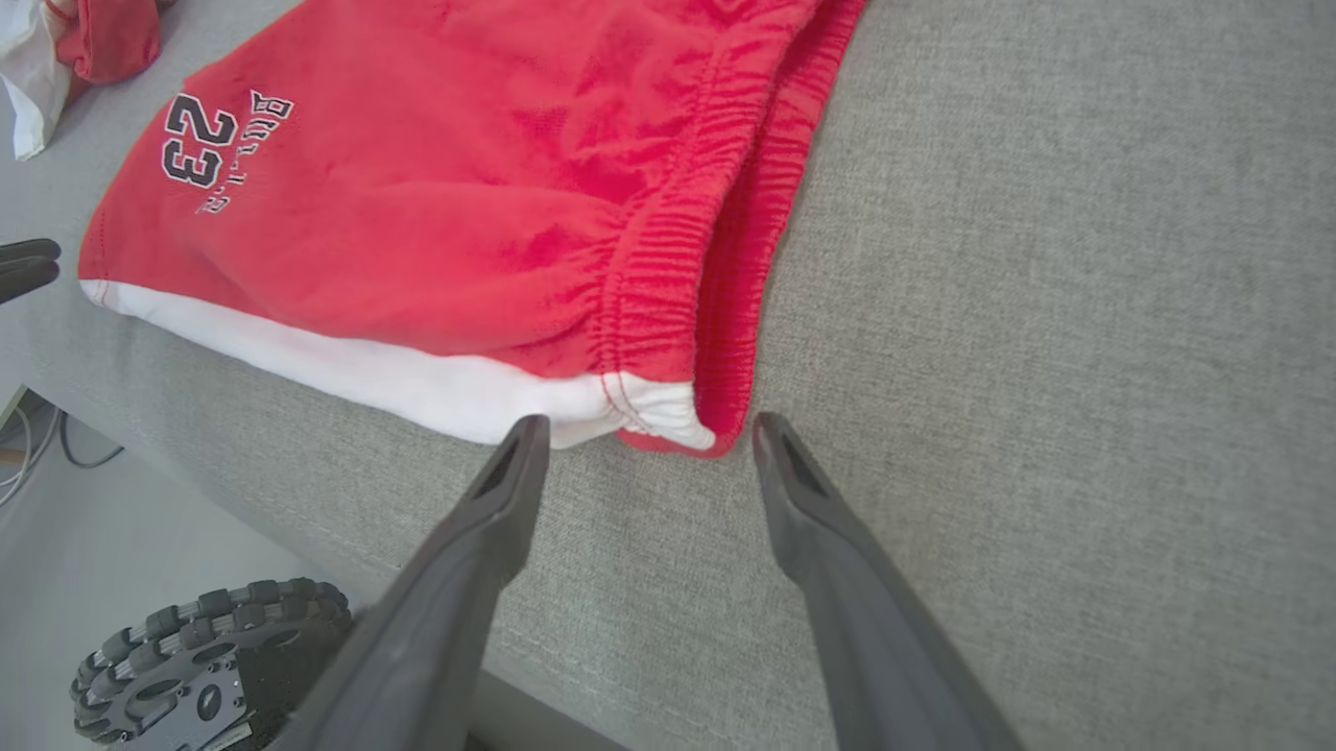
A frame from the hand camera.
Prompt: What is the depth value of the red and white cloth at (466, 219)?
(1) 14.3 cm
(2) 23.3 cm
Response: (1) 14.3 cm

